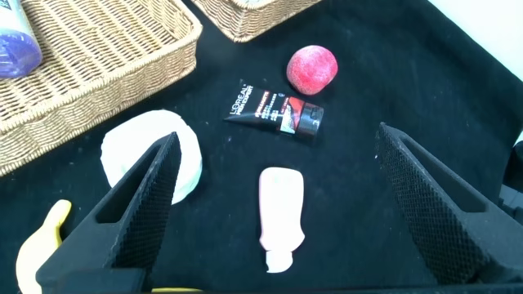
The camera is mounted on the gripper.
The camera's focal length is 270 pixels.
(1) Length of the pink bottle (longest side)?
Solution: 114 mm
(2) open gripper how much for the pink bottle?
Solution: 47 mm
(3) Looking at this photo, what's the depth of the pink bottle?
Solution: 296 mm
